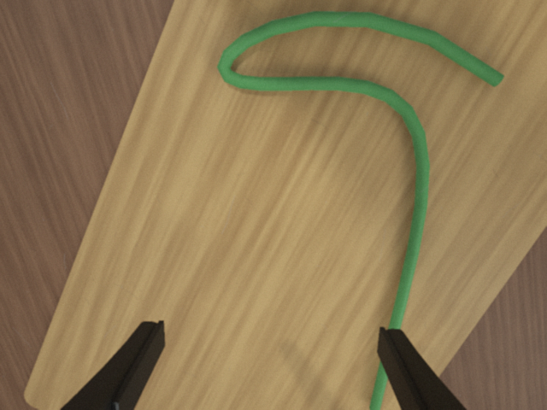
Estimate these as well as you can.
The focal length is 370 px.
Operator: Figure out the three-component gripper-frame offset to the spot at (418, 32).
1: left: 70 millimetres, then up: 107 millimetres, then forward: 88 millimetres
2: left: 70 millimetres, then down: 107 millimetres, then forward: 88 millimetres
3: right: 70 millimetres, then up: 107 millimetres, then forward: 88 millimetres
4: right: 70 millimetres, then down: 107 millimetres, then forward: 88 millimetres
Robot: 3
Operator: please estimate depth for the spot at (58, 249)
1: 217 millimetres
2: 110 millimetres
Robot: 1
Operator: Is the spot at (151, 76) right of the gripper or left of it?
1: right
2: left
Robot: 2
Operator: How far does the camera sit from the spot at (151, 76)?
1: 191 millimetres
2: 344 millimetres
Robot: 1
